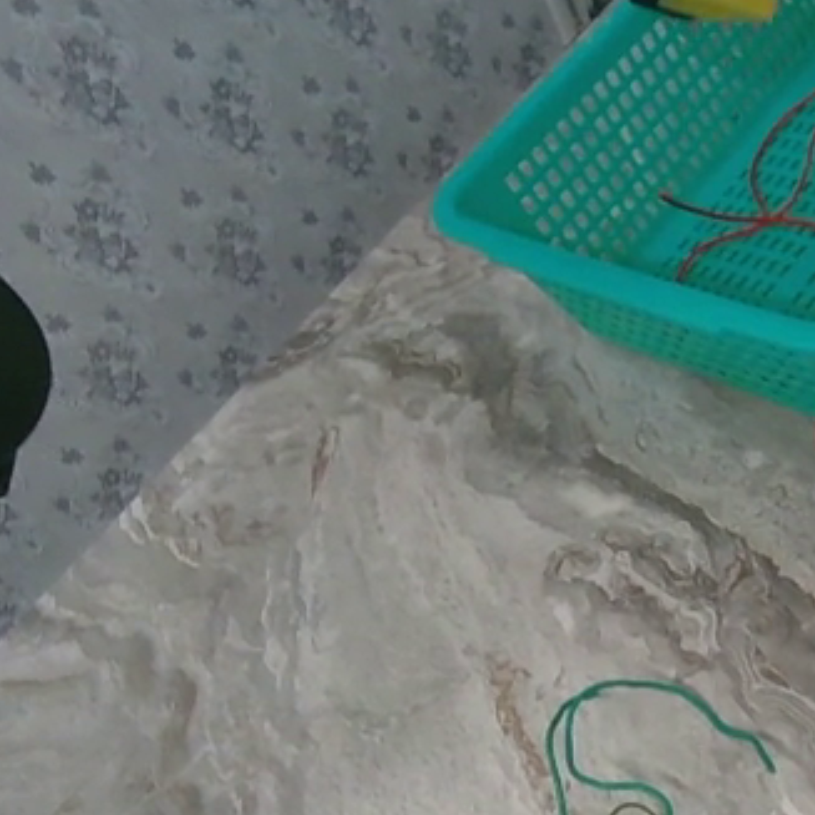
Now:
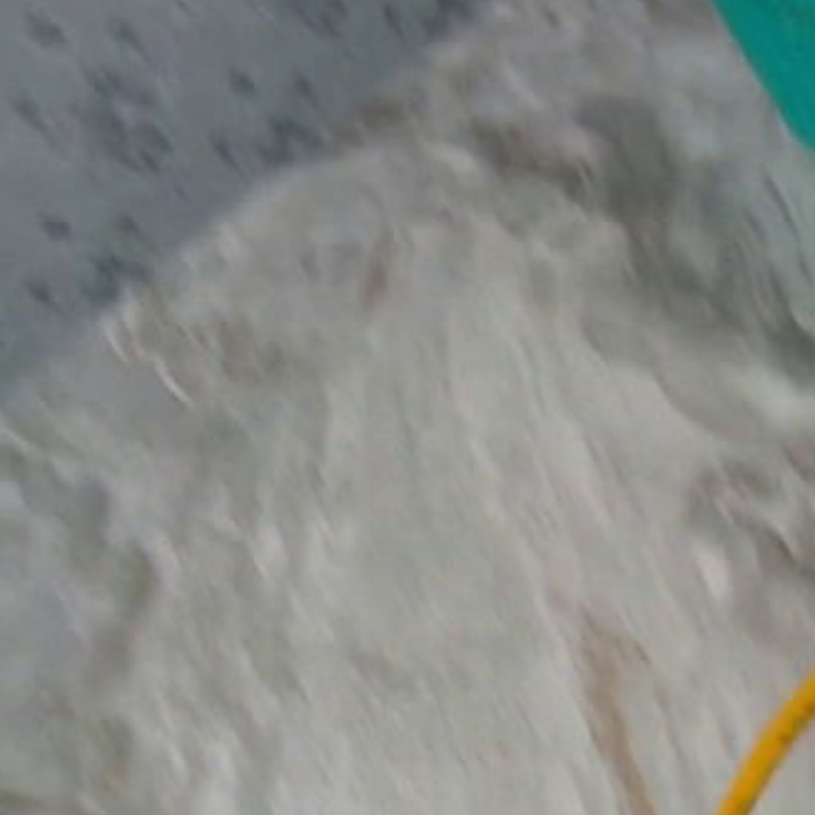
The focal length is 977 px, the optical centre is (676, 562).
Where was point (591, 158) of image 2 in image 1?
[456, 357]
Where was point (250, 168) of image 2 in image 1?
[206, 389]
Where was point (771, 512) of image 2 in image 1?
[594, 573]
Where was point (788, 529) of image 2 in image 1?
[605, 581]
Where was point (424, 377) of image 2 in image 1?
[363, 524]
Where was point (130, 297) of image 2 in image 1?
[135, 498]
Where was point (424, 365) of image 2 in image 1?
[362, 515]
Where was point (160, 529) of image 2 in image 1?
[193, 655]
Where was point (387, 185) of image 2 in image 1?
[316, 393]
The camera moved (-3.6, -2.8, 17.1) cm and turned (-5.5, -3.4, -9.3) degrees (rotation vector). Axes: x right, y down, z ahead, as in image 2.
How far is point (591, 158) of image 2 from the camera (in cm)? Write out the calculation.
In image 1: (456, 357)
Lens distortion: small
With the camera's turn undone = (456, 357) rotated by (5.5, 3.4, 9.3) degrees = (555, 231)
Disparity in y = 231 - 158 = 73 px
Pixels from centre = 231 - 562 = -331 px
Depth = (focal length × move down - pixels from centre × move ahead) / disparity = (977 × (-2.8) - (-331) × 17.1) / 73 = (-2735.6 - (-5660.1)) / 73 = 2924.5 / 73 = 40.1 cm
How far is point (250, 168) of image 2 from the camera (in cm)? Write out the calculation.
In image 1: (206, 389)
Lens distortion: small
With the camera's turn undone = (206, 389) rotated by (5.5, 3.4, 9.3) degrees = (306, 227)
Disparity in y = 227 - 168 = 59 px
Pixels from centre = 227 - 562 = -335 px
Depth = (focal length × move down - pixels from centre × move ahead) / disparity = (977 × (-2.8) - (-335) × 17.1) / 59 = (-2735.6 - (-5728.5)) / 59 = 2992.9 / 59 = 50.7 cm
